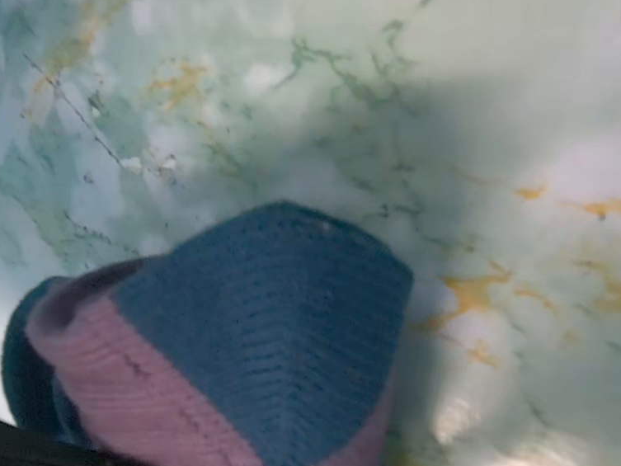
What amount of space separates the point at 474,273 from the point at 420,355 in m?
0.019

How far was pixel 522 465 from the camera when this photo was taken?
0.091 m

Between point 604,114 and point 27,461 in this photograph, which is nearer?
point 604,114

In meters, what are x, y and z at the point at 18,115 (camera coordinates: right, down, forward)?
(-0.101, -0.037, 0.203)

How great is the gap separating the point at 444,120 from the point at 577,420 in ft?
0.170

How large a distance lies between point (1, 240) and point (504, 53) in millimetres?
204

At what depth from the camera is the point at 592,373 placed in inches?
3.30

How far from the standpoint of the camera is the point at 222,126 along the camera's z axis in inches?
5.32

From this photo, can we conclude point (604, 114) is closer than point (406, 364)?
Yes

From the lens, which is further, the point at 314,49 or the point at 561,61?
the point at 314,49

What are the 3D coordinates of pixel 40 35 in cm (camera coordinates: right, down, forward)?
(-8.4, -5.7, 18.7)

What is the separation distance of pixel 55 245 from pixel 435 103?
146 mm

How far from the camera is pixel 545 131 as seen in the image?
88 mm

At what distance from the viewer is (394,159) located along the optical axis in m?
0.105

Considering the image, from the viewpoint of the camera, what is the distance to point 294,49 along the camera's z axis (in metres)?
0.120

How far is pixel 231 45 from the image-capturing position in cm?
13.2

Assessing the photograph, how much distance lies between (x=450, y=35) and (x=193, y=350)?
6.5cm

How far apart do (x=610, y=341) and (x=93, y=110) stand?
14.8 centimetres

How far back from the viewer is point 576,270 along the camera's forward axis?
8.5 cm

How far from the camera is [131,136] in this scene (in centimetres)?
15.9

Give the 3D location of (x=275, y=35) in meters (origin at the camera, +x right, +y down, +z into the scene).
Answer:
(-0.007, -0.038, 0.123)
